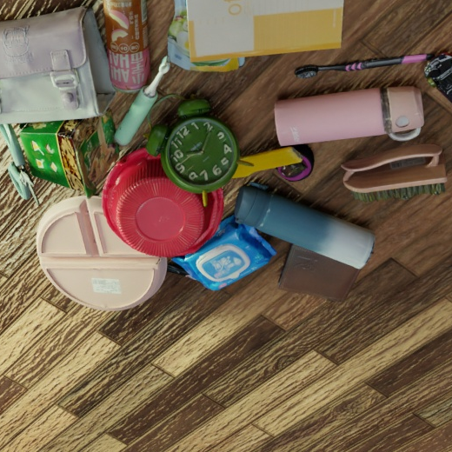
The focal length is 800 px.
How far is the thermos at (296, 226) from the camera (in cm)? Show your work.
Opposite edges: (236, 199), (371, 253)
True size parallel to the image plane ≈ 22.4 cm
Size in the image = √((371 − 236)² + (253 − 199)²) = 145 px
Depth = focal length × true size ÷ size in the image = 800 × 22.4 ÷ 145 = 123.6 cm
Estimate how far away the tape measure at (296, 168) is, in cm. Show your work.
Opposite edges: (275, 169), (313, 169)
True size parallel to the image plane ≈ 5.5 cm
Size in the image = 313 − 275 = 38 px
Depth = focal length × true size ÷ size in the image = 800 × 5.5 ÷ 38 = 115.8 cm
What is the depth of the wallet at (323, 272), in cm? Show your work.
Opposite edges: (284, 265), (350, 288)
True size parallel to the image plane ≈ 11.4 cm
Size in the image = √((350 − 284)² + (288 − 265)²) = 70 px
Depth = focal length × true size ÷ size in the image = 800 × 11.4 ÷ 70 = 130.3 cm
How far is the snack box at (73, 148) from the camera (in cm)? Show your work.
Opposite edges: (22, 150), (118, 150)
True size parallel to the image plane ≈ 14.2 cm
Size in the image = 118 − 22 = 96 px
Depth = focal length × true size ÷ size in the image = 800 × 14.2 ÷ 96 = 118.3 cm
